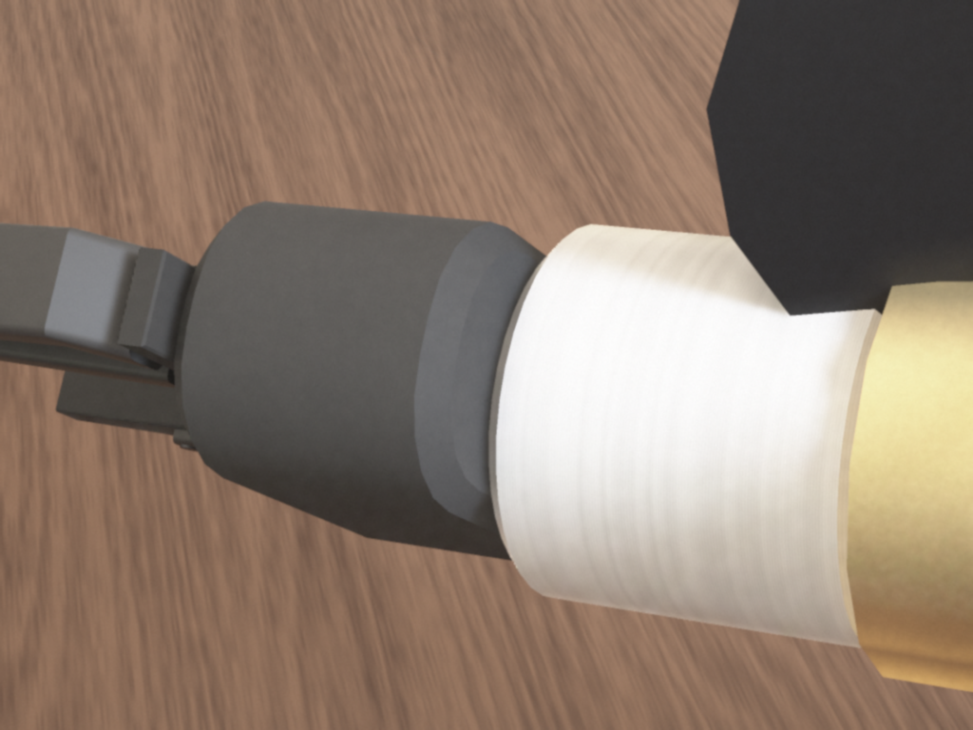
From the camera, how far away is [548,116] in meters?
1.132

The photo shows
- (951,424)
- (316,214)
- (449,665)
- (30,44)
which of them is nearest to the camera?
(951,424)

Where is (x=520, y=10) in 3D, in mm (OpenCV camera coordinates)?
(17, -178, 1252)

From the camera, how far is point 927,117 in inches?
15.71

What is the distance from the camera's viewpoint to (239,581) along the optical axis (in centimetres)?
79.8

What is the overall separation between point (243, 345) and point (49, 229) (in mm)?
43

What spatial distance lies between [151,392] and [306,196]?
511mm

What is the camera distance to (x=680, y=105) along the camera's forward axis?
114.2 centimetres

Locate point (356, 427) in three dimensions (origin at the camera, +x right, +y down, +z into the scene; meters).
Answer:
(-0.022, 0.011, 0.430)

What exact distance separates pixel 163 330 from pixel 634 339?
3.35 inches

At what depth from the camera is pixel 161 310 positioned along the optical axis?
445 millimetres

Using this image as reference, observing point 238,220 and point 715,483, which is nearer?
point 715,483

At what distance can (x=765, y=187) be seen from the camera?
1.349ft

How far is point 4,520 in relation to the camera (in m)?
0.830

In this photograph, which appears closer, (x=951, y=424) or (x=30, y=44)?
(x=951, y=424)

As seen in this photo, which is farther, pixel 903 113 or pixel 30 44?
pixel 30 44

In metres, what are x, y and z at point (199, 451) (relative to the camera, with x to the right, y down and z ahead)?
(-0.052, 0.016, 0.452)

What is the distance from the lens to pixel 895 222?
40.9cm

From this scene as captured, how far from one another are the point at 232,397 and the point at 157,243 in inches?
23.02

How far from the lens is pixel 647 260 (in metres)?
0.441

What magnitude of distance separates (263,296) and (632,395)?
0.223ft

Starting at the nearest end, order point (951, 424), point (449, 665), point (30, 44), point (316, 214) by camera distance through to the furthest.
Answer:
point (951, 424) < point (316, 214) < point (449, 665) < point (30, 44)
